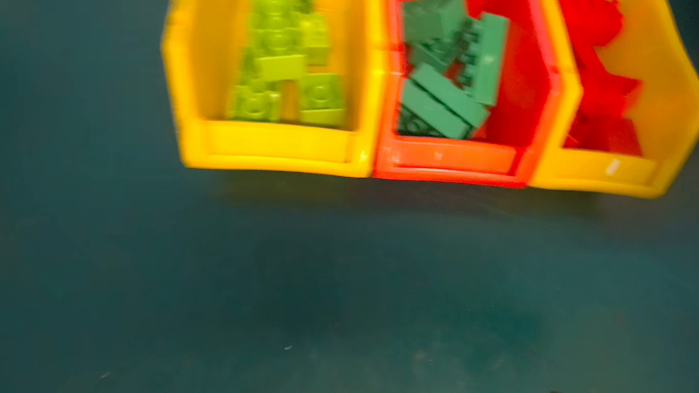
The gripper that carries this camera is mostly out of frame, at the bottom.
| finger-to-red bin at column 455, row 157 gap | 0.176 m |
